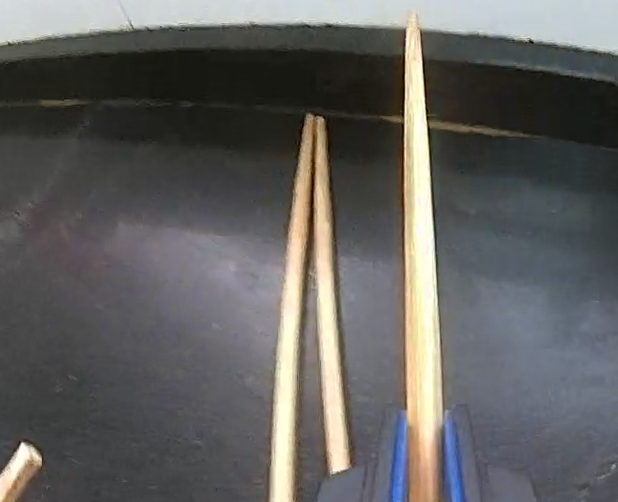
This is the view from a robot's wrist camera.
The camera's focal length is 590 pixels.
Q: What's the distance to the surface at (136, 42) from the camera position, in cm? Reply in plain English.
A: Looks like 30.4 centimeters.
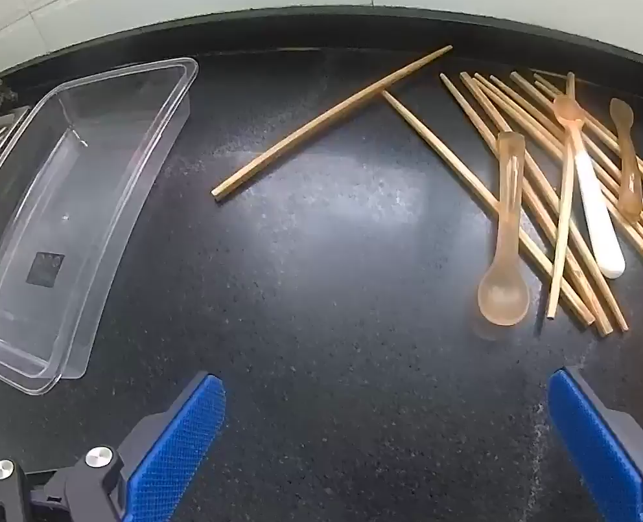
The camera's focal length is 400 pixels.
Q: What's the distance to the surface at (82, 445) from the camera position, in cm? Reply in plain English.
A: Looks like 19.7 centimeters.
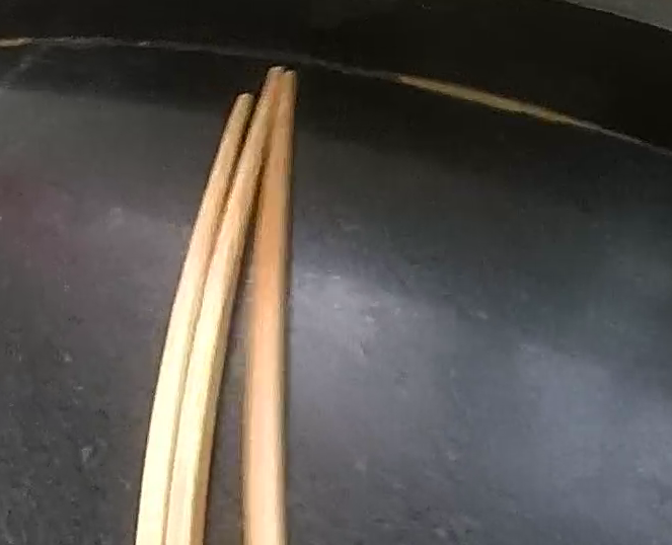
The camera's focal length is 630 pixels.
Q: What's the distance to the surface at (412, 353) from the camera position, in cm? Reply in plain English.
A: Looks like 13.6 centimeters.
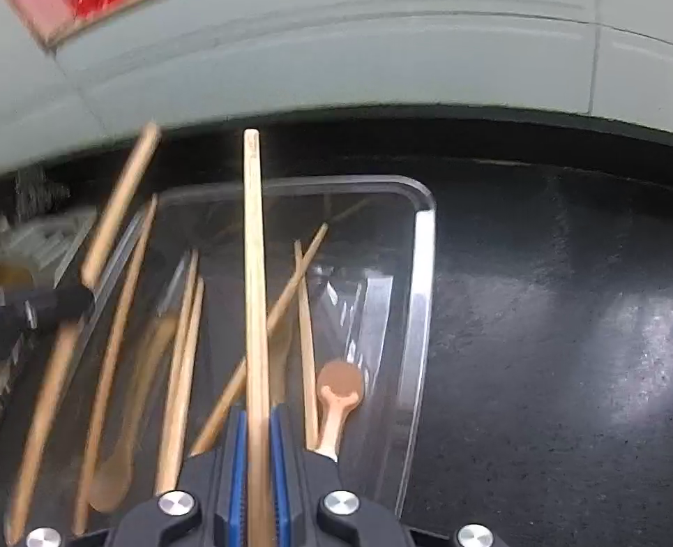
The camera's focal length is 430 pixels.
Q: What's the distance to the surface at (298, 39) from the camera position, in cm? Reply in plain English.
A: Looks like 28.1 centimeters.
